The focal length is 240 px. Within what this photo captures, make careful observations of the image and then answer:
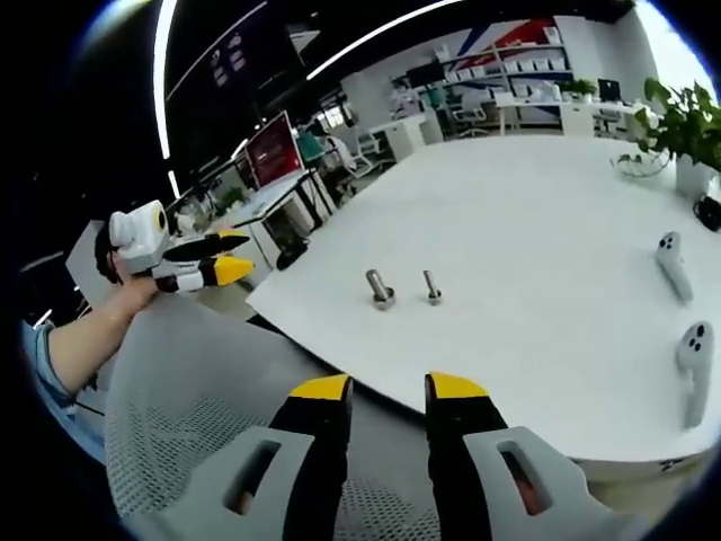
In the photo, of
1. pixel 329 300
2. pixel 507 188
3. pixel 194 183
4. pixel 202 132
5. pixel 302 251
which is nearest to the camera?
pixel 329 300

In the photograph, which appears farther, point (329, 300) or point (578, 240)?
point (329, 300)

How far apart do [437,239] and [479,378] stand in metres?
0.296

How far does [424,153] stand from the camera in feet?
3.432

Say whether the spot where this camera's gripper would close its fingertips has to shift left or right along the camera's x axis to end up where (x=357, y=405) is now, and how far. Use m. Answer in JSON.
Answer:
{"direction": "left", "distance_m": 0.036}

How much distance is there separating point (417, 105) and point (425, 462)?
17.255 ft

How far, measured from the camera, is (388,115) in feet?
14.722

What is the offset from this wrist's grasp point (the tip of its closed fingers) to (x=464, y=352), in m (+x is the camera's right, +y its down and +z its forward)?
(0.094, 0.043, 0.136)

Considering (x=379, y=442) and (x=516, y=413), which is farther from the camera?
(x=379, y=442)

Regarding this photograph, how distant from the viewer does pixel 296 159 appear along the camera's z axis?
72.8cm

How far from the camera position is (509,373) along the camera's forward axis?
0.216 m

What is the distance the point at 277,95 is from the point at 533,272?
522.6cm

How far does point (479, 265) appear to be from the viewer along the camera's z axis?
1.189 ft

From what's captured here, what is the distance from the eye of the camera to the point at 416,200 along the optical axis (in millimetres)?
648

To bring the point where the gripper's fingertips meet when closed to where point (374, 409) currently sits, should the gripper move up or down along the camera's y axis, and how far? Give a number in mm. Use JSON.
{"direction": "down", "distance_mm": 112}

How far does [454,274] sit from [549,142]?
0.822m

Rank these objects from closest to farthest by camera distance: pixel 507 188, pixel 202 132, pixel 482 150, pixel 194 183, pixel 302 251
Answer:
pixel 507 188 → pixel 302 251 → pixel 482 150 → pixel 202 132 → pixel 194 183

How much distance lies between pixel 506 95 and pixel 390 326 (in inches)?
117.14

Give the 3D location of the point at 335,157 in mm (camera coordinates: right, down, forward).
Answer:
(-482, -1290, 2463)

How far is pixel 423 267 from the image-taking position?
41.6 cm

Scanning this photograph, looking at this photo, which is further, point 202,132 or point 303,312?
point 202,132

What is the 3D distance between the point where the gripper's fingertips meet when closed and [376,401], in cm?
17.1

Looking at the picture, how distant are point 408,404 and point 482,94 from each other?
548.3cm

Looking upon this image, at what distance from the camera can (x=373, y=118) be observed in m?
4.666

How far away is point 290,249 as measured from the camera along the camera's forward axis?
2.227 ft

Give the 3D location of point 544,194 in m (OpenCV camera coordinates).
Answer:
(0.387, -0.177, 0.433)

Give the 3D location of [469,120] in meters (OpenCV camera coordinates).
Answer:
(1.875, -3.089, 3.916)
